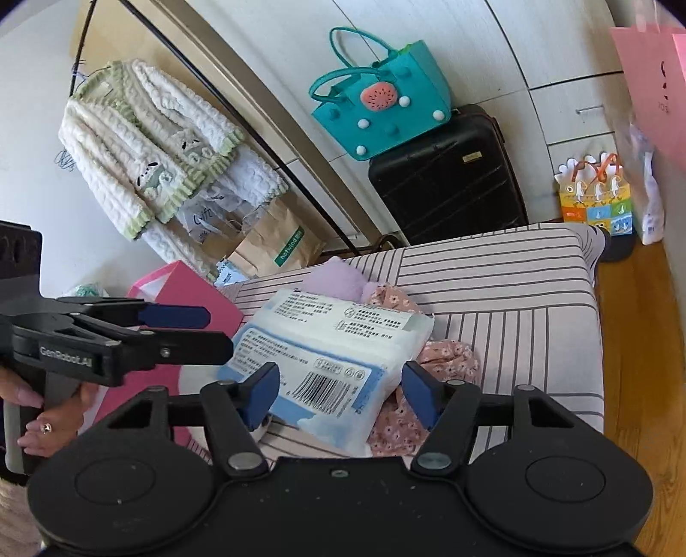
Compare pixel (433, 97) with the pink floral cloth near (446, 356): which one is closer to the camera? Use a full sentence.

Weighing pixel (433, 97) against the pink floral cloth near (446, 356) for camera distance, the nearer is the pink floral cloth near (446, 356).

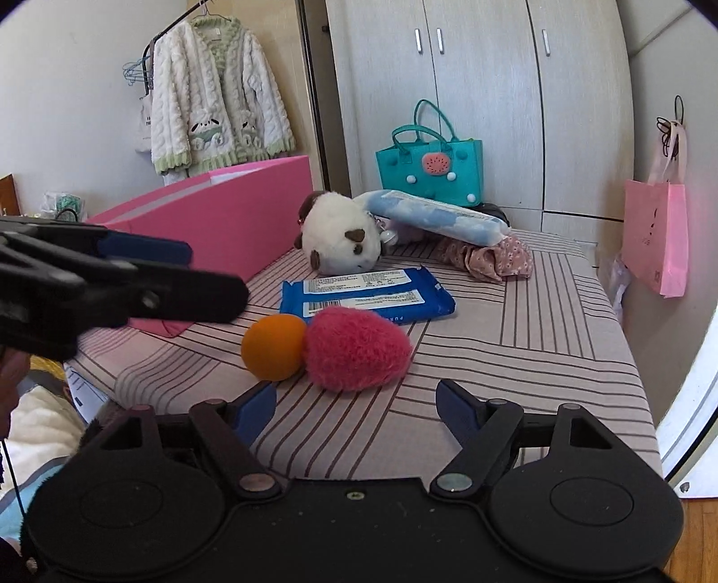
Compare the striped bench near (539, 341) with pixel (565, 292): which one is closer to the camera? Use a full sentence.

Weighing the striped bench near (539, 341) against pixel (565, 292) for camera distance, the nearer is the striped bench near (539, 341).

